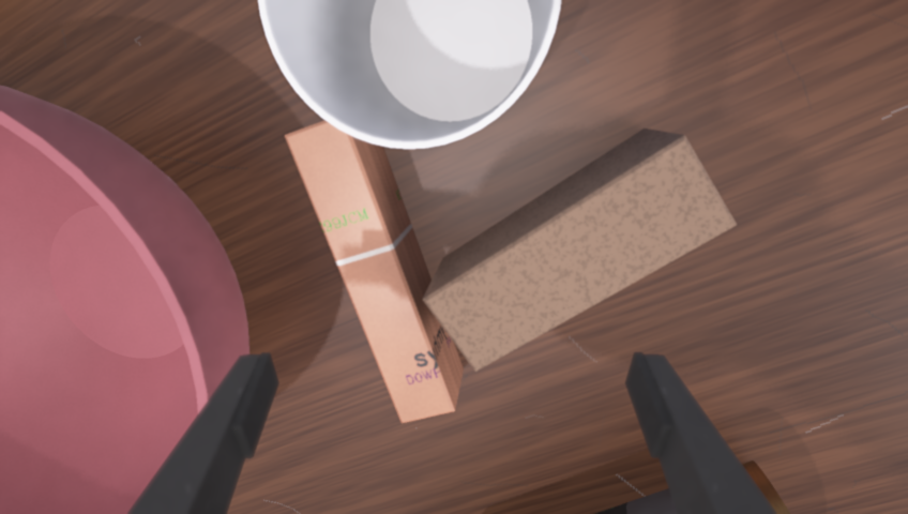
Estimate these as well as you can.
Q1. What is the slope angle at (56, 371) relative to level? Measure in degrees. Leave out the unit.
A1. 38

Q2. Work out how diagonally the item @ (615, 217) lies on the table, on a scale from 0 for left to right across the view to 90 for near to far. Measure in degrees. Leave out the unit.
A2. 35

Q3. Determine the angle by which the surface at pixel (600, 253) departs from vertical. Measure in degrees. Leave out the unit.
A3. 90

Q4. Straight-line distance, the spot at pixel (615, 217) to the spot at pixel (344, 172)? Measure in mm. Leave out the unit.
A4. 68

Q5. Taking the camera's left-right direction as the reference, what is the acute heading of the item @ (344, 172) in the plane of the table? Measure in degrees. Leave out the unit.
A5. 71

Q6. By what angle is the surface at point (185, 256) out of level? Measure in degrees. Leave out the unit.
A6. 85

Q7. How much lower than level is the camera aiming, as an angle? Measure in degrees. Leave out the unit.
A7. 72

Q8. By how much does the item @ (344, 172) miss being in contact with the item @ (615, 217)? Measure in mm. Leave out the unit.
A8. 6

